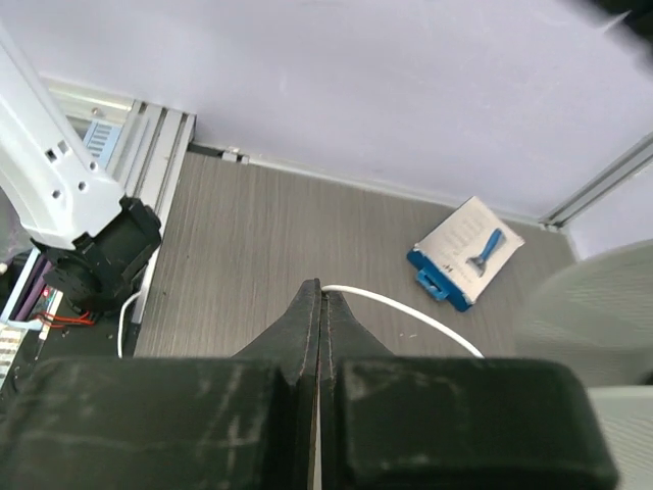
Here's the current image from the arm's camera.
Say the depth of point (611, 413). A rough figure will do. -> ~14 cm
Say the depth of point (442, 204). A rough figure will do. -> ~70 cm
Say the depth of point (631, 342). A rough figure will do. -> ~18 cm
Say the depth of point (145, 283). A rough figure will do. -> ~46 cm
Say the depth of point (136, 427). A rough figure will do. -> ~3 cm
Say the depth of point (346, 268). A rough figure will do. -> ~56 cm
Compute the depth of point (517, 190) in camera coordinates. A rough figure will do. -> ~76 cm
